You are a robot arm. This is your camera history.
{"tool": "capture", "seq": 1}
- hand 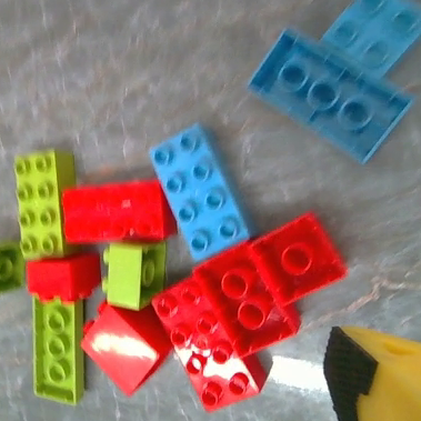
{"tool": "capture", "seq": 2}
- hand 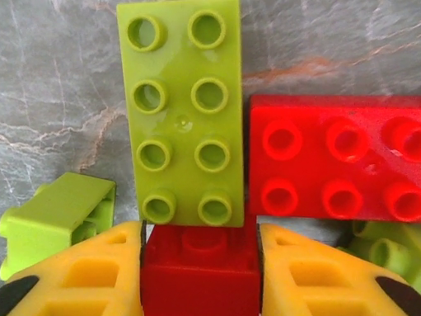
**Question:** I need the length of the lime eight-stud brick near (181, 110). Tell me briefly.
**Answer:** I make the lime eight-stud brick near (181, 110) about 61 mm.

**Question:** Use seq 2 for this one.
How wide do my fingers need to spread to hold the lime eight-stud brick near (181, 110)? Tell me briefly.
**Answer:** 31 mm, roughly.

